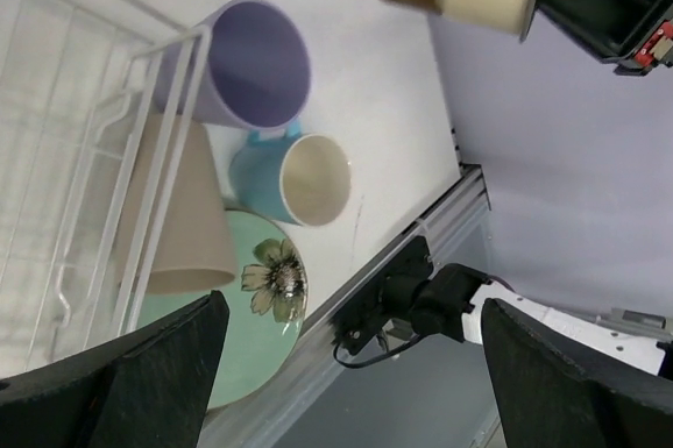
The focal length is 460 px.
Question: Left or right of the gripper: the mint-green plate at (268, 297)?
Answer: Left, judging by the image.

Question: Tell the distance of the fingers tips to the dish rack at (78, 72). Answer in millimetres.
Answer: I estimate 328 mm.

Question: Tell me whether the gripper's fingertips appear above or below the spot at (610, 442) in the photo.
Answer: The gripper's fingertips appear above the spot at (610, 442) in the photo.

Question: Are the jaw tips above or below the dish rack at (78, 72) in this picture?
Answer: In the picture, the jaw tips are below the dish rack at (78, 72).

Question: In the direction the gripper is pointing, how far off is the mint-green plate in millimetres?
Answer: Around 193 mm to go.

